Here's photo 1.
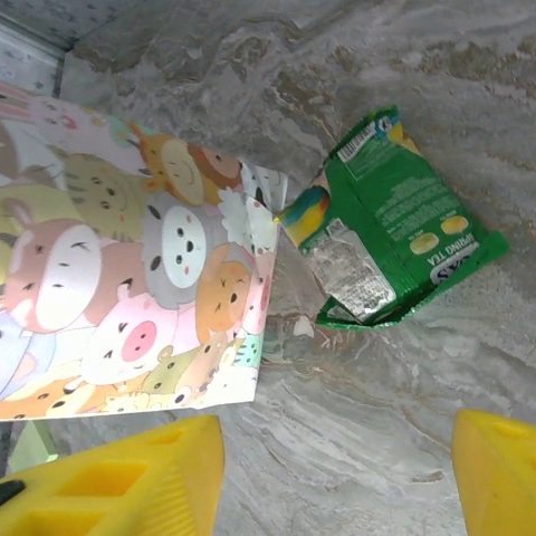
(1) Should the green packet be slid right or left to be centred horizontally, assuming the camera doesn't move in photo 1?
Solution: left
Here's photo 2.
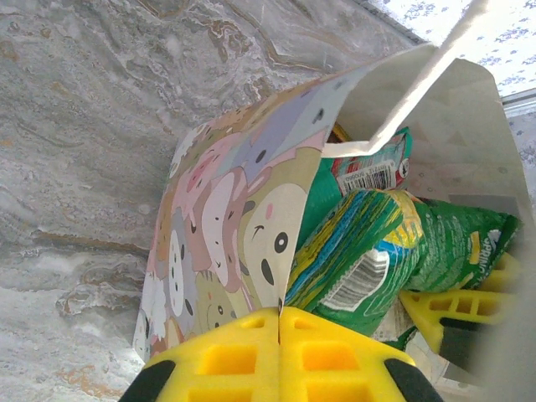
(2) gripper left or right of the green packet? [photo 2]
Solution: left
